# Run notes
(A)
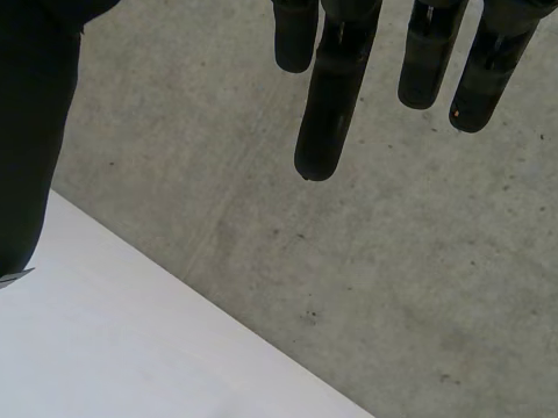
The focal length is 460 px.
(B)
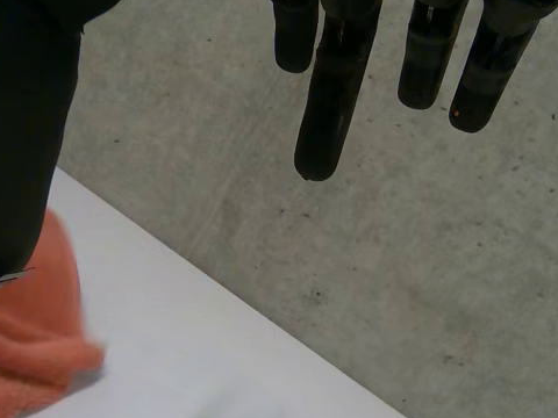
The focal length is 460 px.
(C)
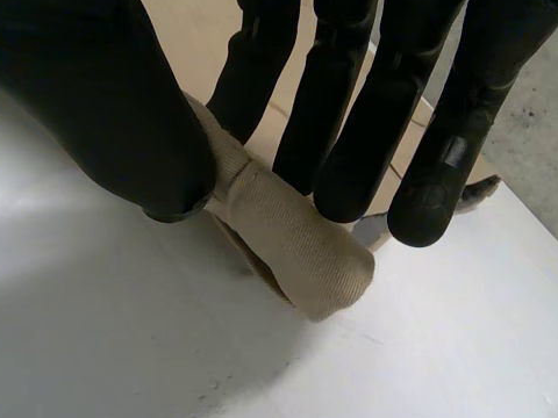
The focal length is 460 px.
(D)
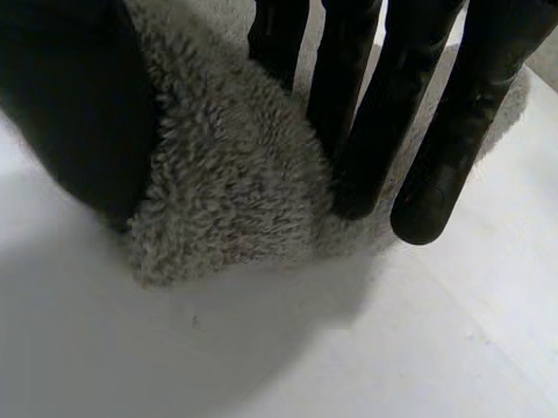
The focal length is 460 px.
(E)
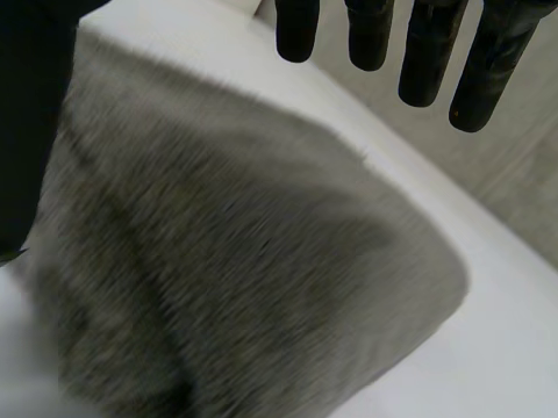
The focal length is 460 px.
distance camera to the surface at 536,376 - 309 mm.
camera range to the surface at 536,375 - 311 mm.
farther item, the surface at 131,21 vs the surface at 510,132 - The surface at 510,132.
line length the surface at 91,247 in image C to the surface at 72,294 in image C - 20 mm.
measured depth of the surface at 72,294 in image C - 136 mm.
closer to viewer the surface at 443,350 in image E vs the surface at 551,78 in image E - The surface at 443,350 in image E.
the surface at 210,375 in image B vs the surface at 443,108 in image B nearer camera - The surface at 210,375 in image B.
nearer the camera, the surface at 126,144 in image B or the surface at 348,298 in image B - The surface at 348,298 in image B.
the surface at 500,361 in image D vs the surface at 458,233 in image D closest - The surface at 500,361 in image D.
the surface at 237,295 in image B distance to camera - 720 mm.
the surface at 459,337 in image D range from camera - 169 mm.
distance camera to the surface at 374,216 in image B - 651 mm.
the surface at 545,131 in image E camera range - 635 mm.
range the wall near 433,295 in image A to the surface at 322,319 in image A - 162 mm.
